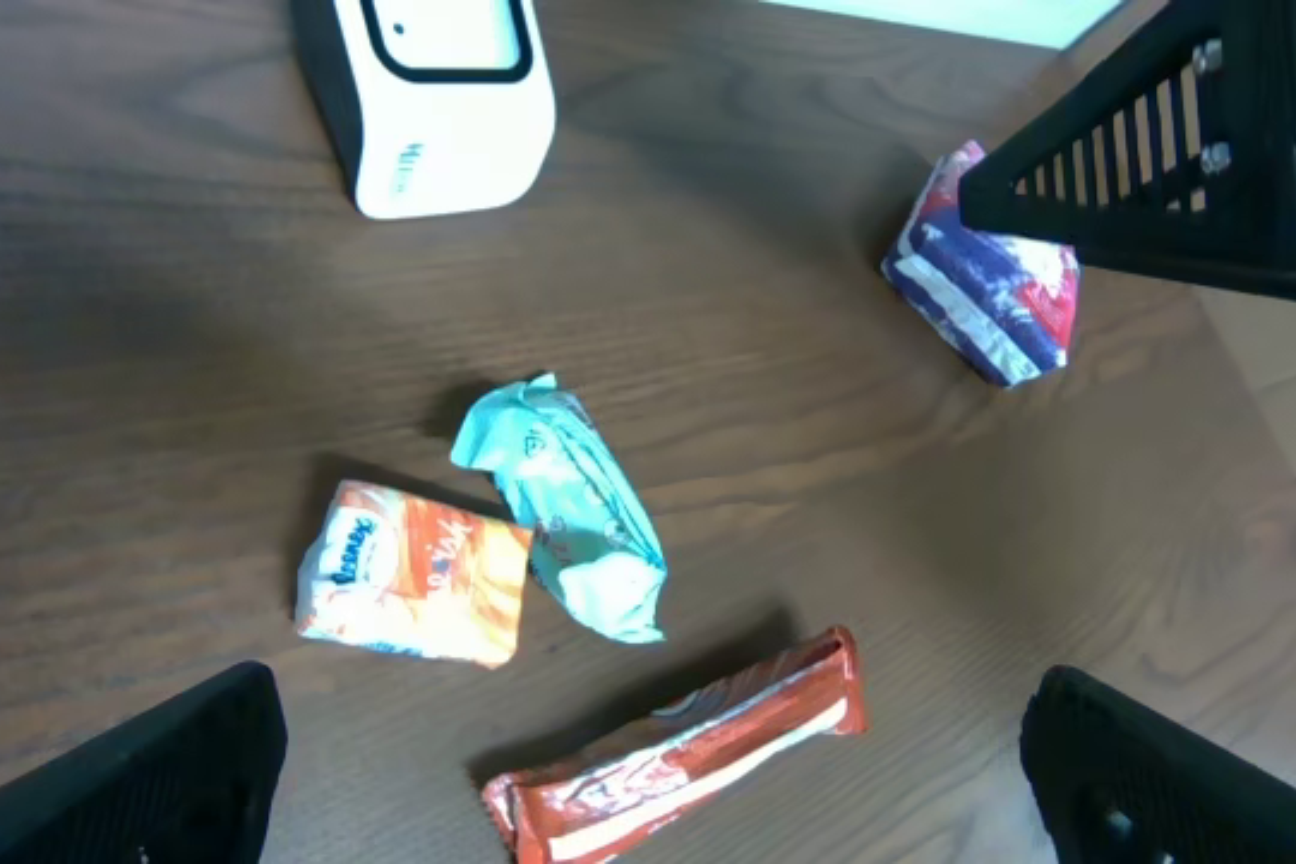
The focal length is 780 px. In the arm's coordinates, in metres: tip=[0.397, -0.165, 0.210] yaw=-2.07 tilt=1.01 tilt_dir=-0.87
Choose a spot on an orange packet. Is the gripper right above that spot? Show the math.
Orange packet: at (411, 577)
Going straight down, the gripper lands at: (322, 772)
Gap right in the picture ≈ 0.013 m
Gap up in the picture ≈ 0.062 m
Picture right, in the arm's axes = (cos(yaw), sin(yaw)) = (cos(-2.07), sin(-2.07)) = (-0.479, -0.878)
Picture up, in the arm's axes = (-sin(yaw), cos(yaw)) = (0.878, -0.479)
Move = gap right × picture right + gap up × picture up = 0.013 × (-0.479, -0.878) + 0.062 × (0.878, -0.479) = (0.048, -0.041) m
Goal = tip + move = (0.397, -0.165) + (0.048, -0.041) = (0.445, -0.206) m
Distance to move = √(0.048² + (-0.041)²) = 0.063 m
Lined up (within 0.02 m)? 0.063 ≥ 0.02, so no
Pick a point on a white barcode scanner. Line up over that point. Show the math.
White barcode scanner: at (421, 68)
Going straight down, the gripper lands at: (322, 772)
Gap right in the picture ≈ -0.023 m, ignoring height (the point only appears right of the landing spot because of the viewpoint)
Gap up in the picture ≈ 0.253 m
Picture right, in the arm's axes = (cos(yaw), sin(yaw)) = (cos(-2.07), sin(-2.07)) = (-0.479, -0.878)
Picture up, in the arm's axes = (-sin(yaw), cos(yaw)) = (0.878, -0.479)
Move = gap right × picture right + gap up × picture up = -0.023 × (-0.479, -0.878) + 0.253 × (0.878, -0.479) = (0.233, -0.101) m
Goal = tip + move = (0.397, -0.165) + (0.233, -0.101) = (0.630, -0.266) m
Distance to move = √(0.233² + (-0.101)²) = 0.254 m
Already lined up (within 0.02 m)? 0.254 ≥ 0.02, so no
